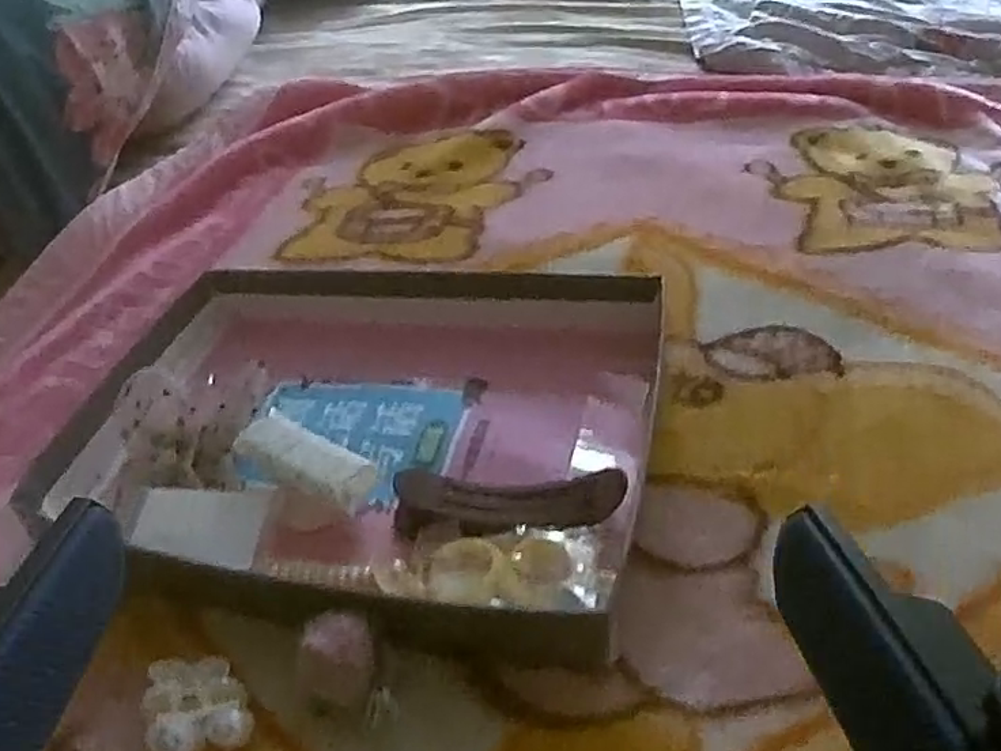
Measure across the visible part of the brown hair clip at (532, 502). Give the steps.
True span ~ 10.2 cm
Edges: (396, 505), (624, 500)
Span in the image = sqrt((624 - 396)**2 + (505 - 500)**2) = 228 px
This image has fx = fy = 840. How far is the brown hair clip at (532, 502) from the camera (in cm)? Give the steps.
Distance from the camera = focal length * true span / span in the image = 840 * 10.2 / 228 = 37.6 cm
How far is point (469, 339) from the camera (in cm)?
49.5
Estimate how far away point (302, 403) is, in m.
0.471
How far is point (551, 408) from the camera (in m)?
0.432
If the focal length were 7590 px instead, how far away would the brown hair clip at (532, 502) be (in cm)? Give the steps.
Distance from the camera = focal length * true span / span in the image = 7590 * 10.2 / 228 = 339.6 cm
